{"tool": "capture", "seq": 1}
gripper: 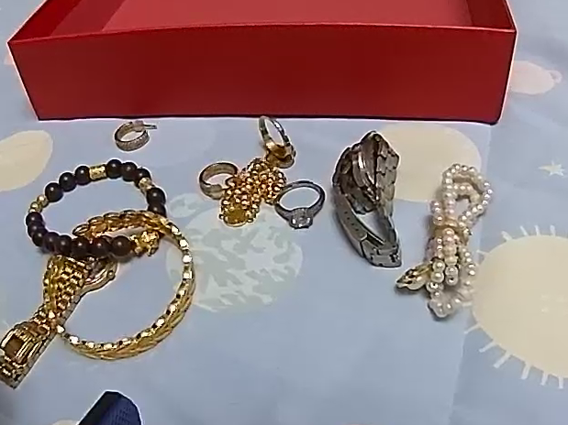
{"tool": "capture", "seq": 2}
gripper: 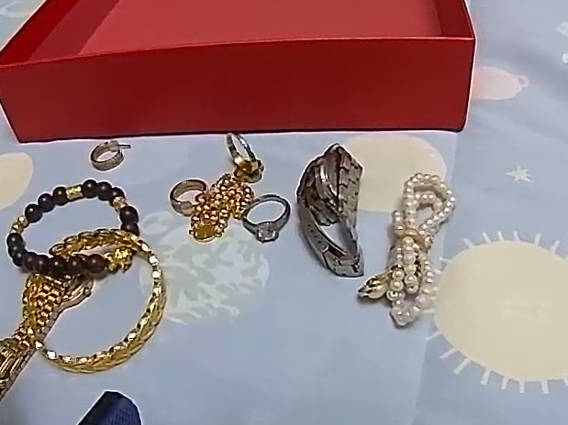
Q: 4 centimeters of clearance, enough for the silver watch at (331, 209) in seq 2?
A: yes
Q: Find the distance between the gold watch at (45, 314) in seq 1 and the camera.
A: 18.3 centimeters from the camera.
